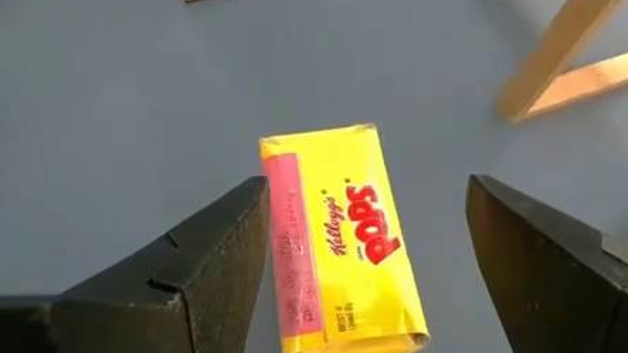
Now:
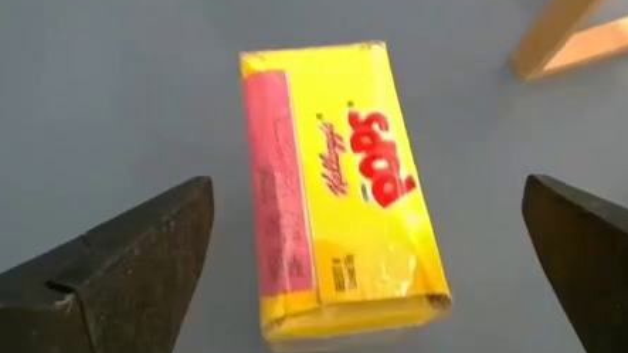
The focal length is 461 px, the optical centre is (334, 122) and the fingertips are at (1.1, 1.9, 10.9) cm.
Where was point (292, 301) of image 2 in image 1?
[306, 340]
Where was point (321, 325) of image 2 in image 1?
out of view
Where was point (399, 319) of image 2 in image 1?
[388, 352]
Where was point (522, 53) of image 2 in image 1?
[508, 96]
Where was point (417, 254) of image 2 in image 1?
[402, 300]
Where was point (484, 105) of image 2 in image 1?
[473, 146]
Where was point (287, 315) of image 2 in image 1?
[302, 351]
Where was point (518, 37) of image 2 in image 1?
[504, 82]
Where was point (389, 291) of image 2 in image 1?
[380, 331]
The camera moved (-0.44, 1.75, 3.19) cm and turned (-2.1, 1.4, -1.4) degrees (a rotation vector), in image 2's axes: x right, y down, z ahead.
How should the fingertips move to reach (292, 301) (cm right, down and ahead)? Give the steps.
Same point in image 1: (306, 340)
Lens distortion: small, but the point shifts too little to triangulate reliably
Depth by eye ≈ 10.4 cm
Right of the camera = (x − centre x) × depth ÷ focal length = (292 − 334) × 10.4 ÷ 461 = -0.9 cm
Down from the camera = (y − centre y) × depth ÷ focal length = (301 − 122) × 10.4 ÷ 461 = 4.0 cm
From the fingertips = (right, down, depth) − fingertips = (-0.9, 4.0, 10.4) − (1.1, 1.9, 10.9) = (-2.0, 2.1, -0.5) cm
If I closed now, would that point be between the fingertips? no
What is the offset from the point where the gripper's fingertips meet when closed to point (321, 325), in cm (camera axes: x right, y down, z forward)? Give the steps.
Same point in image 1: out of view, so can't triangulate
Depth by eye ≈ 10.4 cm
Right of the camera = (x − centre x) × depth ÷ focal length = (321 − 334) × 10.4 ÷ 461 = -0.3 cm
Down from the camera = (y − centre y) × depth ÷ focal length = (325 − 122) × 10.4 ÷ 461 = 4.6 cm
From the fingertips = (right, down, depth) − fingertips = (-0.3, 4.6, 10.4) − (1.1, 1.9, 10.9) = (-1.4, 2.7, -0.5) cm
If I closed now, would that point be between the fingertips? no
